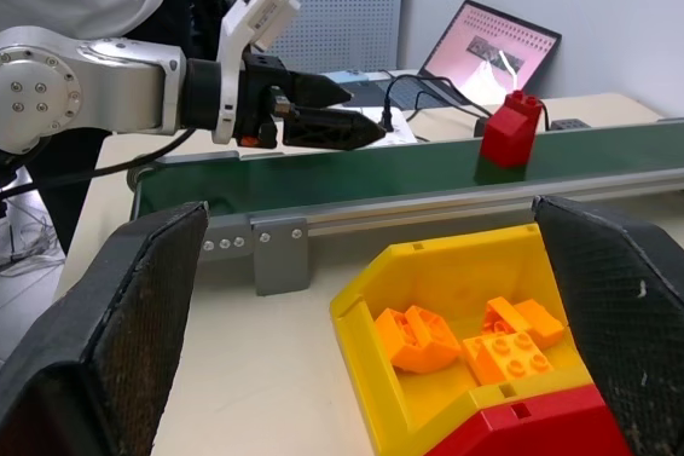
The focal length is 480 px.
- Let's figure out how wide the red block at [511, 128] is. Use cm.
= 3.9
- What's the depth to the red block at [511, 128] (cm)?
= 39.5
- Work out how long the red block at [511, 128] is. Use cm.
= 6.4
